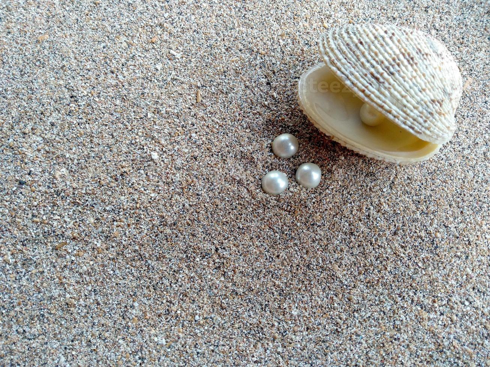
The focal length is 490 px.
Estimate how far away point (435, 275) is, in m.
0.151
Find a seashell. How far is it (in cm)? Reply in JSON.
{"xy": [383, 92], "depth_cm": 14.0}
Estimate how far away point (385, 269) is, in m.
0.151
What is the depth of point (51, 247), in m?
0.148
